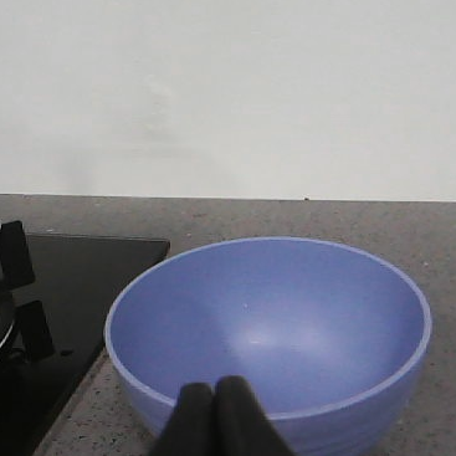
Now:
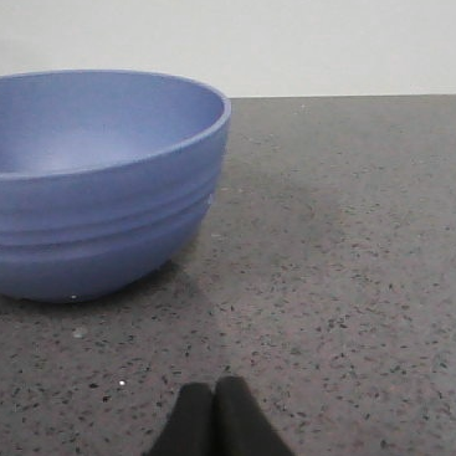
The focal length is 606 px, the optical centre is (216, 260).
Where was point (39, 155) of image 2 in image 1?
[238, 314]
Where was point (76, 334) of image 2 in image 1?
out of view
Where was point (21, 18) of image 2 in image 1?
[208, 129]
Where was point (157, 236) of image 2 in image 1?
[360, 449]
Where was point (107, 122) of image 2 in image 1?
[299, 284]
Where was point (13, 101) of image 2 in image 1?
[218, 265]
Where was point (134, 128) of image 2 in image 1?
[325, 292]
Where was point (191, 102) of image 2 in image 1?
[384, 281]
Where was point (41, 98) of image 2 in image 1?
[242, 261]
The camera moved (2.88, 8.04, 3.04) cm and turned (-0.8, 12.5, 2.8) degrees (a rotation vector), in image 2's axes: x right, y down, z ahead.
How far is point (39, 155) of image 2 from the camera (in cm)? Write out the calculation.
Match in image 1: (238, 314)
Lens distortion: small
With the camera's turn undone = (238, 314) rotated by (0.8, -12.5, -2.8) degrees = (107, 308)
Disparity in y = 308 - 155 = 153 px
Pixels from centre = 308 - 260 = 48 px
Depth = (focal length * move down - pixels from centre * move ahead) / disparity = (606 * 8.04 - 48 * 3.04) / 153 = (4872.24 - 145.92) / 153 = 4726.32 / 153 = 30.9 cm
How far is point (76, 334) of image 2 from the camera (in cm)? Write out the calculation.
Match in image 1: out of view, so can't triangulate
Depth ~ 24.0 cm
